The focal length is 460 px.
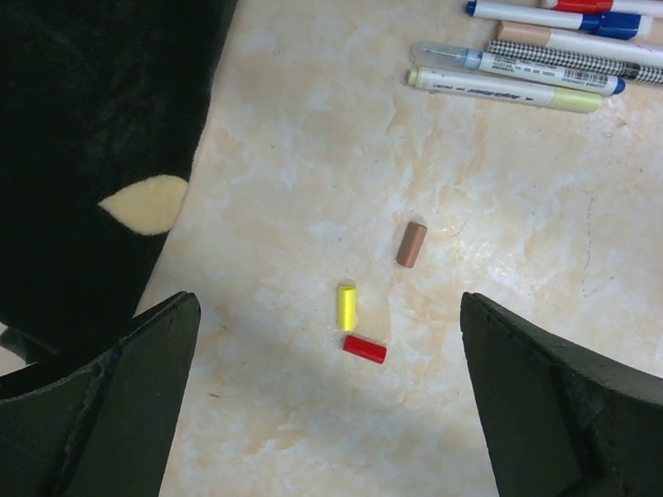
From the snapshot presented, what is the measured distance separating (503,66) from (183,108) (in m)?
0.205

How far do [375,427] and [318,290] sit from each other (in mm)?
114

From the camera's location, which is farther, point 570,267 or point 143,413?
point 570,267

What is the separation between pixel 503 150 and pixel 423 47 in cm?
8.7

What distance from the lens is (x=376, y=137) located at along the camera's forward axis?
313 mm

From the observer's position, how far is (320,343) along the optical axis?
33.8cm

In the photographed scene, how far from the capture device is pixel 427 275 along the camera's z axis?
12.78 inches

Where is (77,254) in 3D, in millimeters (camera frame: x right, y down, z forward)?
(-144, 3, 256)

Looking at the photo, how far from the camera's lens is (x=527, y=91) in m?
0.291

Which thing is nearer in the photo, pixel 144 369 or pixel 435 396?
pixel 144 369

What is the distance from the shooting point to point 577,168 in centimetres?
30.6

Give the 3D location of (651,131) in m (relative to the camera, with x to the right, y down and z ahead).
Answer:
(0.211, -0.077, 0.299)

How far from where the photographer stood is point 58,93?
208mm

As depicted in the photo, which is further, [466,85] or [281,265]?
[281,265]

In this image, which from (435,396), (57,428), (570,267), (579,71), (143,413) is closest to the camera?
(57,428)

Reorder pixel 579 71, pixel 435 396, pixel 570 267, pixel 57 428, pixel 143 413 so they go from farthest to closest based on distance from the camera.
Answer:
pixel 435 396 > pixel 570 267 > pixel 579 71 > pixel 143 413 > pixel 57 428

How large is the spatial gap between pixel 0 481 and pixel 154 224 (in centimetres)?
25.3

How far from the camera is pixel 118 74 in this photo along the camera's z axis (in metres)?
0.232

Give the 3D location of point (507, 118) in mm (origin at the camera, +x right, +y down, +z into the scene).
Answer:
(117, -86, 305)

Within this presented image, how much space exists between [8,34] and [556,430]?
0.233m

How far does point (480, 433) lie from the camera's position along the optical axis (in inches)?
13.37

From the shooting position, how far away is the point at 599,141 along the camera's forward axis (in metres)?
0.302

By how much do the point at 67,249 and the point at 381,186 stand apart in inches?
7.79
